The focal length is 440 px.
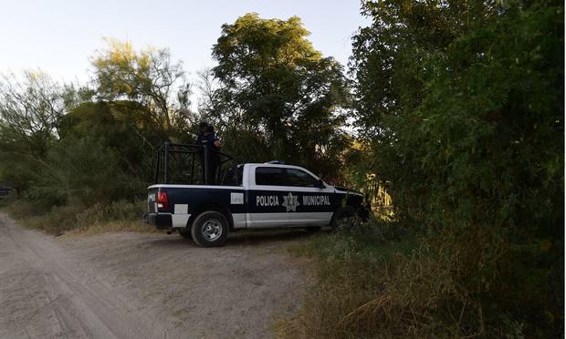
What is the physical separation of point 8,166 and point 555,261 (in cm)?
2823

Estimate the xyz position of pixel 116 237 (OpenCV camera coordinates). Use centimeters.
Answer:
(-436, 178, 1160)

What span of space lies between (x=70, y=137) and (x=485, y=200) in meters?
21.1

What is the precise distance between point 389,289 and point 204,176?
22.7 ft

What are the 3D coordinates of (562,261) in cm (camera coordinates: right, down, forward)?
(204, 67, 323)

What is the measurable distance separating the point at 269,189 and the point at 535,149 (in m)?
7.42

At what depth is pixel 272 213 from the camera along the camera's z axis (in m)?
9.92

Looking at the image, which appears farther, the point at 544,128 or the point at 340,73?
the point at 340,73

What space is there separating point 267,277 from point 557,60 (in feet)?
16.7

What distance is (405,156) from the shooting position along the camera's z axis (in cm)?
427

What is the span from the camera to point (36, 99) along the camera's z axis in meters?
24.7

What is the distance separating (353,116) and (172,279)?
407 cm

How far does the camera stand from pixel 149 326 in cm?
499

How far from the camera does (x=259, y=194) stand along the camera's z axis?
9773mm

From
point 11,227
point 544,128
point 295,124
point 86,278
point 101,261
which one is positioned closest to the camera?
point 544,128

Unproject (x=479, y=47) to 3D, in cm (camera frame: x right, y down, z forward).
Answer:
(140, -86, 314)

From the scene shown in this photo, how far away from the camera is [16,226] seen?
19.0 meters

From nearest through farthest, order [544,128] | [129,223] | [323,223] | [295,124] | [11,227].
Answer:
[544,128] < [323,223] < [129,223] < [295,124] < [11,227]

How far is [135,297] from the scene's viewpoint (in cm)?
610

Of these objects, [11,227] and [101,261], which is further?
[11,227]

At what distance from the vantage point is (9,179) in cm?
2825

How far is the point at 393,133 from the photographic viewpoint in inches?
185

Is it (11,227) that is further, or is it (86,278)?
(11,227)
